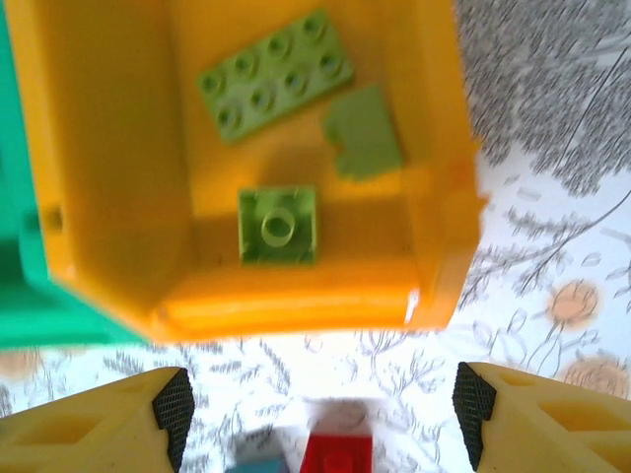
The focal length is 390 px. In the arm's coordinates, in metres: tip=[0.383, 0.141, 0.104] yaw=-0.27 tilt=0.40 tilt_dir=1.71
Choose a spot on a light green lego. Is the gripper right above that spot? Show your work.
Light green lego: at (358, 125)
Going straight down, the gripper lands at: (344, 321)
Offset right in the image ~ 0.006 m
Offset up in the image ~ 0.072 m
Image right, in the arm's axes = (cos(yaw), sin(yaw)) = (cos(-0.27), sin(-0.27)) = (0.964, -0.267)
Image up, in the arm's axes = (-sin(yaw), cos(yaw)) = (0.267, 0.964)
Move = offset right * image right + offset up * image up = 0.006 * (0.964, -0.267) + 0.072 * (0.267, 0.964) = (0.025, 0.068) m
Target = tip + move = (0.383, 0.141) + (0.025, 0.068) = (0.408, 0.209) m
Distance to move = sqrt(0.025**2 + 0.068**2) = 0.072 m
Lined up (within 0.02 m)? 0.072 >= 0.02, so no
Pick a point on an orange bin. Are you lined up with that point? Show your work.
Orange bin: at (136, 171)
Going straight down, the gripper lands at: (344, 321)
Offset right in the image ~ -0.075 m
Offset up in the image ~ 0.057 m
Image right, in the arm's axes = (cos(yaw), sin(yaw)) = (cos(-0.27), sin(-0.27)) = (0.964, -0.267)
Image up, in the arm's axes = (-sin(yaw), cos(yaw)) = (0.267, 0.964)
Move = offset right * image right + offset up * image up = -0.075 * (0.964, -0.267) + 0.057 * (0.267, 0.964) = (-0.057, 0.075) m
Target = tip + move = (0.383, 0.141) + (-0.057, 0.075) = (0.326, 0.216) m
Distance to move = sqrt((-0.057)**2 + 0.075**2) = 0.094 m
Lined up (within 0.02 m)? 0.094 >= 0.02, so no
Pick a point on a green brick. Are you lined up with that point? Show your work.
Green brick: at (272, 78)
Going straight down, the gripper lands at: (344, 321)
Offset right in the image ~ -0.031 m
Offset up in the image ~ 0.097 m
Image right, in the arm's axes = (cos(yaw), sin(yaw)) = (cos(-0.27), sin(-0.27)) = (0.964, -0.267)
Image up, in the arm's axes = (-sin(yaw), cos(yaw)) = (0.267, 0.964)
Move = offset right * image right + offset up * image up = -0.031 * (0.964, -0.267) + 0.097 * (0.267, 0.964) = (-0.004, 0.102) m
Target = tip + move = (0.383, 0.141) + (-0.004, 0.102) = (0.379, 0.243) m
Distance to move = sqrt((-0.004)**2 + 0.102**2) = 0.102 m
Lined up (within 0.02 m)? 0.102 >= 0.02, so no
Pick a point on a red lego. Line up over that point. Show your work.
Red lego: at (331, 453)
Going straight down, the gripper lands at: (344, 321)
Offset right in the image ~ -0.009 m
Offset up in the image ~ -0.072 m
Image right, in the arm's axes = (cos(yaw), sin(yaw)) = (cos(-0.27), sin(-0.27)) = (0.964, -0.267)
Image up, in the arm's axes = (-sin(yaw), cos(yaw)) = (0.267, 0.964)
Move = offset right * image right + offset up * image up = -0.009 * (0.964, -0.267) + (-0.072) * (0.267, 0.964) = (-0.028, -0.067) m
Target = tip + move = (0.383, 0.141) + (-0.028, -0.067) = (0.355, 0.074) m
Distance to move = sqrt((-0.028)**2 + (-0.067)**2) = 0.073 m
Lined up already (within 0.02 m)? 0.073 >= 0.02, so no
